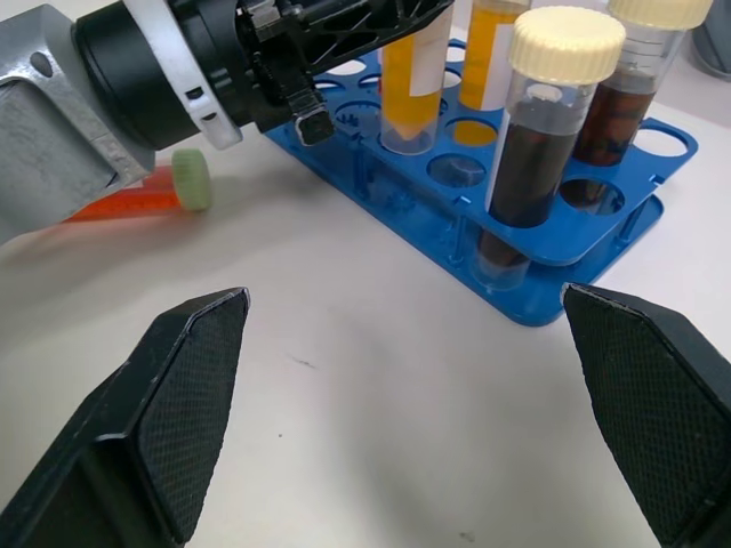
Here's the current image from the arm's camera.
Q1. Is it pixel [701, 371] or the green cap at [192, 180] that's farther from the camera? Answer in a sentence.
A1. Of pixel [701, 371] and the green cap at [192, 180], the one farther from the camera is the green cap at [192, 180].

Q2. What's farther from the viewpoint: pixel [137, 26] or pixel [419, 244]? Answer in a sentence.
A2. Of pixel [137, 26] and pixel [419, 244], the one farther from the camera is pixel [419, 244].

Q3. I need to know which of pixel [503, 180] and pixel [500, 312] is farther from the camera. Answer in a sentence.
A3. Ranking pixel [503, 180] and pixel [500, 312] by depth, the farther comes out as pixel [500, 312].

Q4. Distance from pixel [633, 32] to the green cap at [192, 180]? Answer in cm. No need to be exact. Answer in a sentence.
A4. Pixel [633, 32] lies at a distance from the green cap at [192, 180] of about 22 centimetres.

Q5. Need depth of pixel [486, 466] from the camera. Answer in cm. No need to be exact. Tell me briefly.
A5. Pixel [486, 466] is at a depth of 16 centimetres.

